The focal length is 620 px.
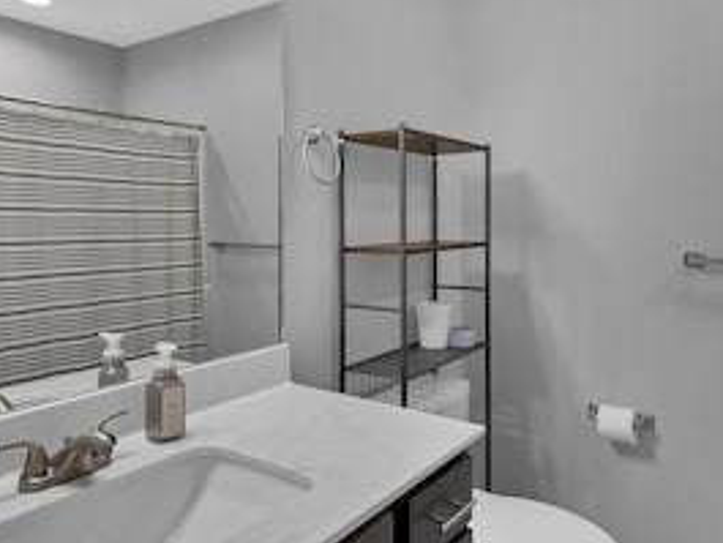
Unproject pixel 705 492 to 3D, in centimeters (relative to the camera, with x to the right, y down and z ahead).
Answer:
(108, 69, 207)

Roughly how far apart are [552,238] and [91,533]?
1.79 meters

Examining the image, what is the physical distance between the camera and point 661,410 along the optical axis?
2.13 meters

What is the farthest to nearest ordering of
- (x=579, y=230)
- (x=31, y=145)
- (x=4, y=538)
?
(x=579, y=230) > (x=31, y=145) > (x=4, y=538)

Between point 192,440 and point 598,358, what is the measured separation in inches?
60.4

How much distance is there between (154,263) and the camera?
132cm

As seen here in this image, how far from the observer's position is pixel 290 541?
83cm

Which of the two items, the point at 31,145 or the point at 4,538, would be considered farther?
the point at 31,145

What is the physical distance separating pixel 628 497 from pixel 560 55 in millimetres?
1551

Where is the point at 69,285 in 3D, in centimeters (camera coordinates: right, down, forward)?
(-55, 2, 115)

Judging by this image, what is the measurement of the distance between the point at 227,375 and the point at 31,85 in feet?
2.43

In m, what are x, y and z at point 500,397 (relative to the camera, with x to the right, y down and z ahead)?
(0.52, 0.47, 2.44)

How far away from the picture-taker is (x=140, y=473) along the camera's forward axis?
106 centimetres

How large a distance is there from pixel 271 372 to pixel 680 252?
139 cm

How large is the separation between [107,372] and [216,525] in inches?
14.1

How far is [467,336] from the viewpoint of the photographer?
7.18 ft

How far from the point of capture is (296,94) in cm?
164

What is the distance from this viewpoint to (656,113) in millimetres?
2069

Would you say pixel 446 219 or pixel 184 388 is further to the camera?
pixel 446 219

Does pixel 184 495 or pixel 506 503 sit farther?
pixel 506 503

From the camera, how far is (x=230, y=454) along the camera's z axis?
1141mm

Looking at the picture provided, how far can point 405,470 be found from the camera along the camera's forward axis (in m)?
1.07

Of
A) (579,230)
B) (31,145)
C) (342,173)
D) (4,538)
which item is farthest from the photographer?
(579,230)
